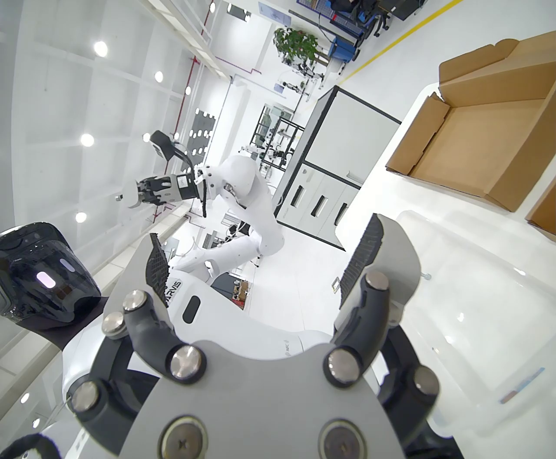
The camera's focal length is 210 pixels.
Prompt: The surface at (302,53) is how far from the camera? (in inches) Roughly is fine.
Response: 183 in.

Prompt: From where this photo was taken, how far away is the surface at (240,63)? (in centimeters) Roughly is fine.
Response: 518 cm.

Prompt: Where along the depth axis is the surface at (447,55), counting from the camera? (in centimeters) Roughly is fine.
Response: 158 cm.

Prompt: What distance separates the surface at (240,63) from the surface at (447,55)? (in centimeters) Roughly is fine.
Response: 504 cm.

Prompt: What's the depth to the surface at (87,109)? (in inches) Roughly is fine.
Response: 118 in.

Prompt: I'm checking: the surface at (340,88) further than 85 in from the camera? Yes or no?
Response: No.

